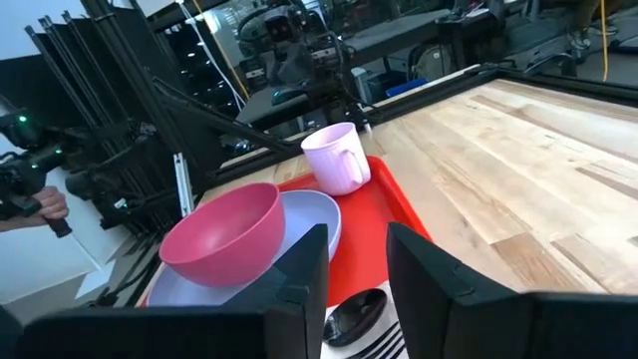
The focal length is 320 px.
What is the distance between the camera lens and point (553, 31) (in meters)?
3.342

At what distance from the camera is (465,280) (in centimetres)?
6.5

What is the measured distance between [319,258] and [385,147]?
561 mm

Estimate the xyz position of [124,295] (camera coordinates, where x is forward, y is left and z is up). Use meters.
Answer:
(0.456, 0.287, -0.163)

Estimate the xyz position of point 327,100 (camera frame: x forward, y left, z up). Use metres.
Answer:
(0.723, -0.004, 0.181)

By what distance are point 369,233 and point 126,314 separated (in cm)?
37.2

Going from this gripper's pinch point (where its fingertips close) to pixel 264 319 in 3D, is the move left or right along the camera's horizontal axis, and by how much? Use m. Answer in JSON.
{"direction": "left", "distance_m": 0.017}

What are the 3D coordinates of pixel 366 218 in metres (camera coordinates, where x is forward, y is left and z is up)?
(0.426, -0.054, -0.049)

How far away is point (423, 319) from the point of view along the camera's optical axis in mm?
72

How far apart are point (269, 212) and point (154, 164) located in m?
0.623

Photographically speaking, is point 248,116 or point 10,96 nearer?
point 248,116

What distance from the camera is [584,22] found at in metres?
3.116

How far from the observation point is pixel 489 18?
92.31 inches

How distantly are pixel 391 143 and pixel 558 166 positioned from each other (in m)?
0.296

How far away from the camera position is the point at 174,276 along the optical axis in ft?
1.388

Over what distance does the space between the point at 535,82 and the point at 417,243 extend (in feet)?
2.224

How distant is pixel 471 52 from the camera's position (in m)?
3.293

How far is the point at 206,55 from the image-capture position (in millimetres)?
3659

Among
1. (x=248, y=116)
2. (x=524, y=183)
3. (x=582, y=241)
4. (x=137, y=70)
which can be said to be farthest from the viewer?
(x=248, y=116)

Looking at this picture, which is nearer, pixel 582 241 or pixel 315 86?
pixel 582 241

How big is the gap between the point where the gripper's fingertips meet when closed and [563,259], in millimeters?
252

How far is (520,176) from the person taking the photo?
38.7cm

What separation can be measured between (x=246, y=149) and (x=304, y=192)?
478mm

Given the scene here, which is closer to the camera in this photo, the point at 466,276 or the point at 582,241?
the point at 466,276

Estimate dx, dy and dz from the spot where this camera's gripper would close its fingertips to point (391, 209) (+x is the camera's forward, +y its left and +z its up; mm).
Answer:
(308, -74, -18)

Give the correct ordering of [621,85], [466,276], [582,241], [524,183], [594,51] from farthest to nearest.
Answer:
[594,51] > [621,85] > [524,183] > [582,241] > [466,276]

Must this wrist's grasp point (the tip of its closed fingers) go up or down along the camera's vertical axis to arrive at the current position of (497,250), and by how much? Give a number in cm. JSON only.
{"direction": "down", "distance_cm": 4.7}
